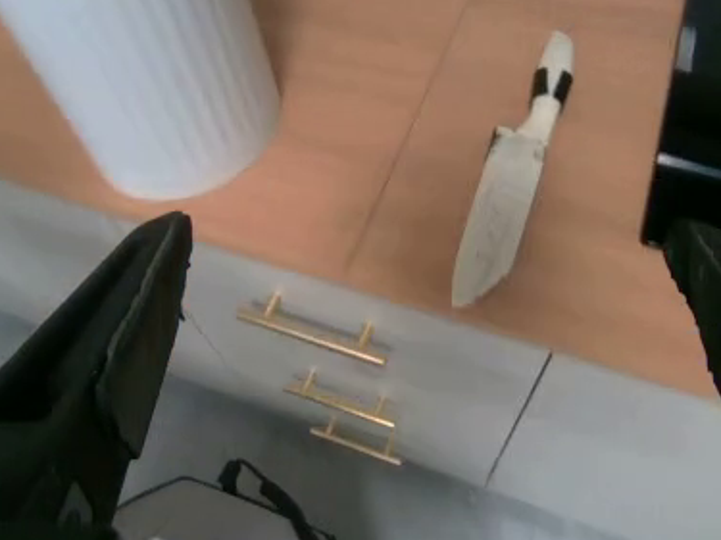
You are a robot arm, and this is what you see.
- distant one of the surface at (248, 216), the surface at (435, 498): The surface at (435, 498)
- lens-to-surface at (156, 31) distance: 367 mm
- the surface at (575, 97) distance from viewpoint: 518 mm
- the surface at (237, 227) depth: 488 mm
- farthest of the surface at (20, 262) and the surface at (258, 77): The surface at (20, 262)
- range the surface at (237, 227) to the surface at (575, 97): 299 mm
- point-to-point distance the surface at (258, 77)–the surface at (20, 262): 523 mm
